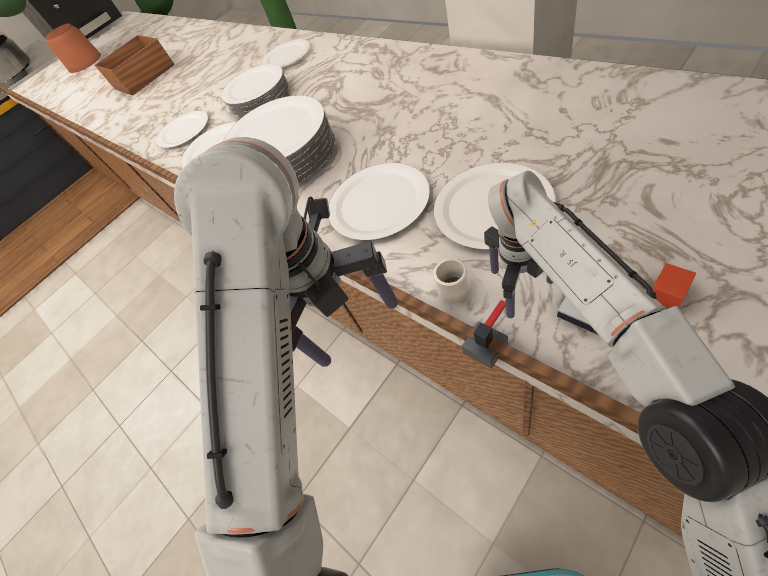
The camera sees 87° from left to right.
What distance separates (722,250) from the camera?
110.5 cm

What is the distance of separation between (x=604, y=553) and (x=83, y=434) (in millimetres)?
2774

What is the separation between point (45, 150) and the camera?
393.1 cm

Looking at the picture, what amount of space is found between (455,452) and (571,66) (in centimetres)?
174.0

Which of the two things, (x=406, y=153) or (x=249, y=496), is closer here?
(x=249, y=496)

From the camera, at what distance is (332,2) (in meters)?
4.745

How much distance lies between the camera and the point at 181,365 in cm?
253.5

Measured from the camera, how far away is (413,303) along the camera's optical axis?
121.1 cm

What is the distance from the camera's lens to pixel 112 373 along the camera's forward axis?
2648mm

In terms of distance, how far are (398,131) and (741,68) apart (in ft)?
8.429

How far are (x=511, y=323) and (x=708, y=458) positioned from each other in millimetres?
756

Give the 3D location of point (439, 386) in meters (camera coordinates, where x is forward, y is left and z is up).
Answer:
(2.031, -0.276, -0.490)

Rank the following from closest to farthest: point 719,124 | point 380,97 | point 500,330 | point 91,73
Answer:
point 500,330 < point 719,124 < point 380,97 < point 91,73

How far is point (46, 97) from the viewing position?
10.599ft

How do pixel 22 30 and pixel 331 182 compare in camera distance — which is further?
pixel 22 30

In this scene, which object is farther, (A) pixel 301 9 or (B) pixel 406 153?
(A) pixel 301 9

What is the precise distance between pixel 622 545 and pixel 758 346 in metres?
0.992

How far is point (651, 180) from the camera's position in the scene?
1.291 metres

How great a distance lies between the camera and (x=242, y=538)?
30.9 centimetres

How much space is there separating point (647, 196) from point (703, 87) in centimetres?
57.0

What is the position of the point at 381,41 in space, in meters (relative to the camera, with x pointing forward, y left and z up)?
(2.279, 0.014, 1.376)

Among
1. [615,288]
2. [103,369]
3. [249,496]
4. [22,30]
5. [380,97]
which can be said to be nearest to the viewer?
[249,496]

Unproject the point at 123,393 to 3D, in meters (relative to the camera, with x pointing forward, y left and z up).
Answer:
(2.532, 1.615, -0.654)
